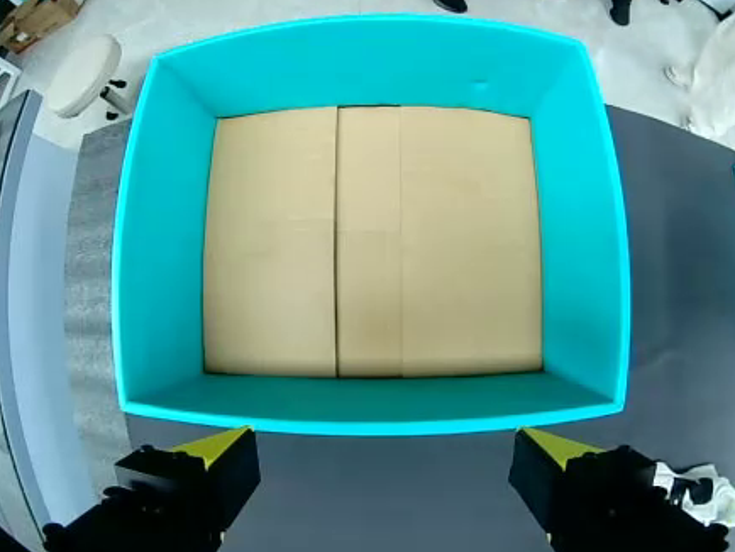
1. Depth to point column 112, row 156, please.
about 15 in
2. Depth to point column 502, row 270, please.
about 13 in
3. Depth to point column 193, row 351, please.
about 13 in
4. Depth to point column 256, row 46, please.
about 10 in
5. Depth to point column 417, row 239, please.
about 14 in
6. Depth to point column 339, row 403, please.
about 10 in
